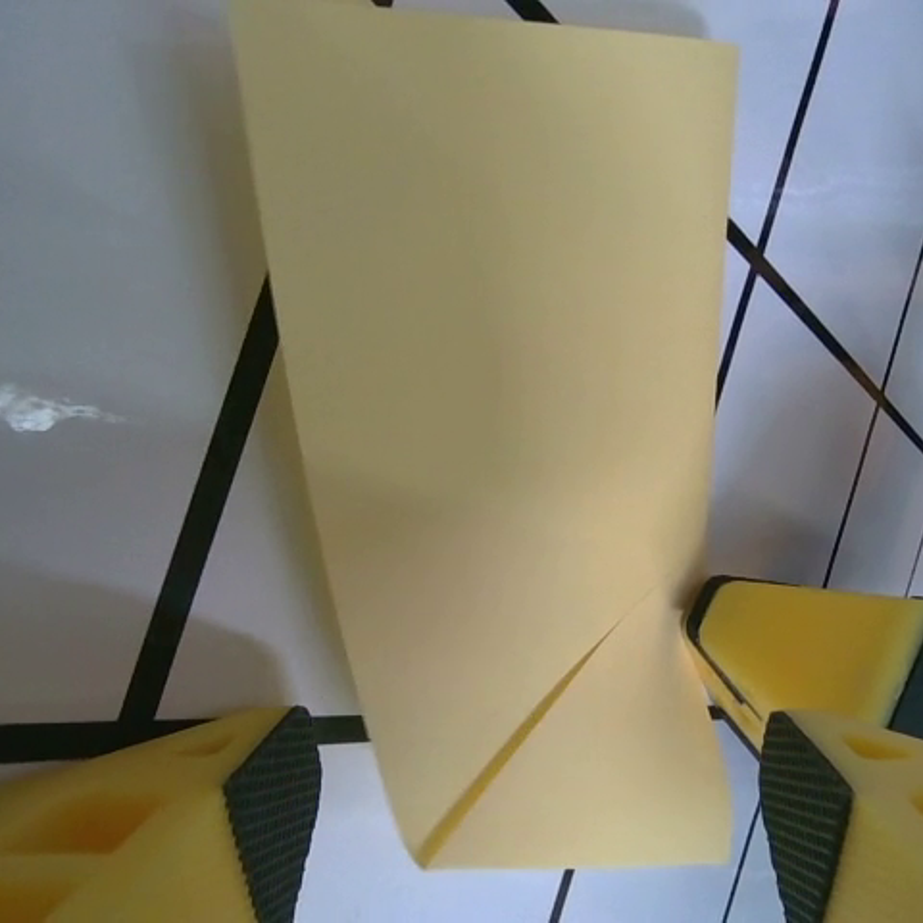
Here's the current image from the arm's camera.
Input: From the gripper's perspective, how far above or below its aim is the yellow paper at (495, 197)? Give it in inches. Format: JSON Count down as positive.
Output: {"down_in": -2.3}
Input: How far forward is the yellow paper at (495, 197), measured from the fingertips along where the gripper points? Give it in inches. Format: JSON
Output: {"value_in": 1.6}
